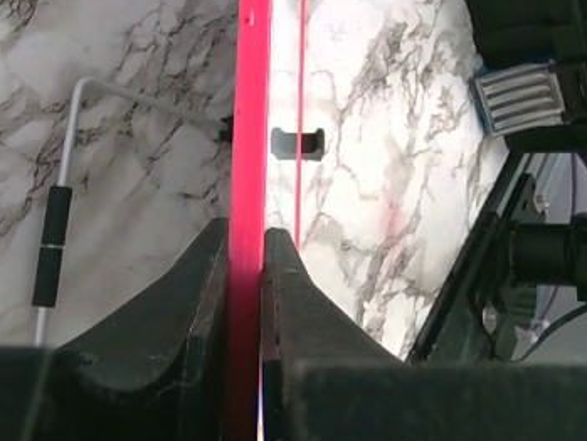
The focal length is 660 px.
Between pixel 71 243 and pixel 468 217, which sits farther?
pixel 468 217

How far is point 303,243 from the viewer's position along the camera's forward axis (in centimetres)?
43.7

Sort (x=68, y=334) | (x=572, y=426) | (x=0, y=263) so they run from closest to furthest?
(x=572, y=426)
(x=0, y=263)
(x=68, y=334)

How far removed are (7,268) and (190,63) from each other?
0.149m

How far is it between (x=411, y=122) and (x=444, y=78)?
79mm

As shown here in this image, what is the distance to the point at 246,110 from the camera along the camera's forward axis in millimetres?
122

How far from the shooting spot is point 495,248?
65.6 cm

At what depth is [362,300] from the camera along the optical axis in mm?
492

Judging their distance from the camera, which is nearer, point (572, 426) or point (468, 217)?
point (572, 426)

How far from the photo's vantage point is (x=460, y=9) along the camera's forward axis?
625mm

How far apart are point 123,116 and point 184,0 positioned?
3.14 inches

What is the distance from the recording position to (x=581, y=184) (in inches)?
35.29

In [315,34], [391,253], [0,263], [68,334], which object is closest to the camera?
[0,263]

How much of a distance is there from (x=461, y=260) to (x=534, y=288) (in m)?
0.157

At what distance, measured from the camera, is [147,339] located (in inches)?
3.50

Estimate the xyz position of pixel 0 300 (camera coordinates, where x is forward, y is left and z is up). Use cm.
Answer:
(27.8, 12.4, -3.4)

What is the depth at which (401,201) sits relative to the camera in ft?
1.753

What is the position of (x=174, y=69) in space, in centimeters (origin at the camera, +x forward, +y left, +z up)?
(35.1, 6.5, 8.2)

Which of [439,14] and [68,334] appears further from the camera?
[439,14]

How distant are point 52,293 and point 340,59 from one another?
27.2 centimetres

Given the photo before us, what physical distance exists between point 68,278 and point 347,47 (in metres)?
0.273

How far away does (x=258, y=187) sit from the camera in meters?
0.122

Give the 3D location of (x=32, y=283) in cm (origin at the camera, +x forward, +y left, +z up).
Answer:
(29.0, 11.5, -2.8)
